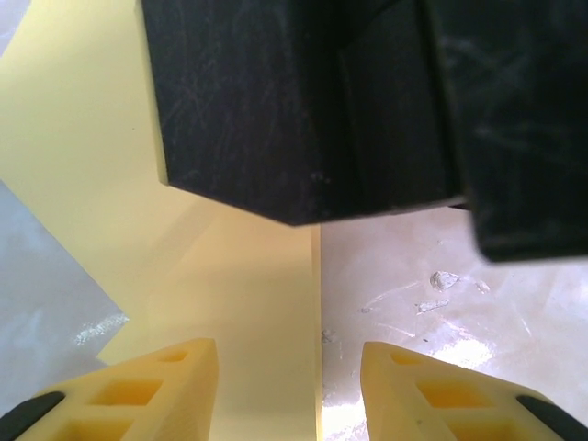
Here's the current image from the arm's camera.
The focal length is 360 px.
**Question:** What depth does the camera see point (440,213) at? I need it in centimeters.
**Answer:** 13.3 cm.

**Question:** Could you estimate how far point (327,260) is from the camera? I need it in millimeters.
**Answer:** Close to 132 mm.

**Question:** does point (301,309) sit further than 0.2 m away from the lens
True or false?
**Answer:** false

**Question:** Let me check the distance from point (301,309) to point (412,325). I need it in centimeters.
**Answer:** It comes to 4.1 cm.

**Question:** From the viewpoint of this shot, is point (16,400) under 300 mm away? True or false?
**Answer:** true

